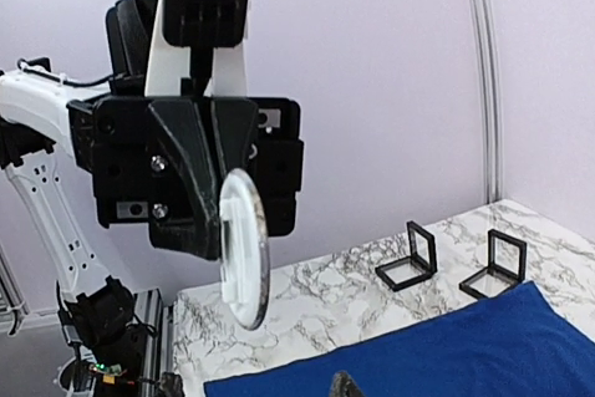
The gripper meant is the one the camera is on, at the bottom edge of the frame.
The fingertips will meet the royal blue panda T-shirt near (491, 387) after a gripper-frame move of 10 inches to the right, 11 inches down and 7 inches forward.
Looking through the wrist camera, the vertical separation between the gripper's forward line and the small white round disc is 1 inch up.
